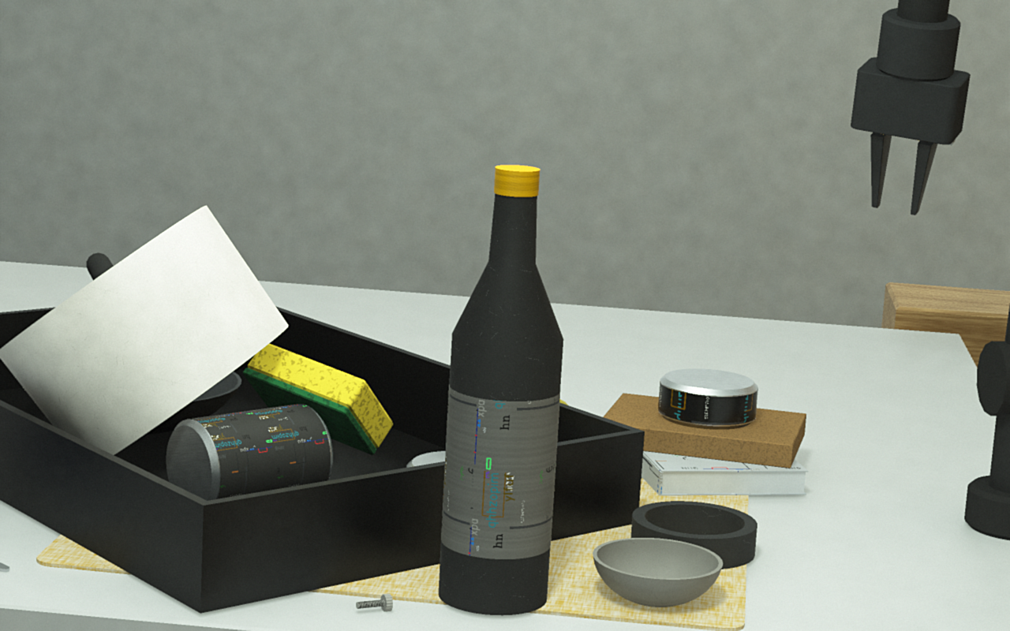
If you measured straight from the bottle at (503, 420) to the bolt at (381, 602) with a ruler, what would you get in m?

about 0.15 m

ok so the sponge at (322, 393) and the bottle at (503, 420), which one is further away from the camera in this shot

the sponge

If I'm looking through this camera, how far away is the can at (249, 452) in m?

about 1.56 m

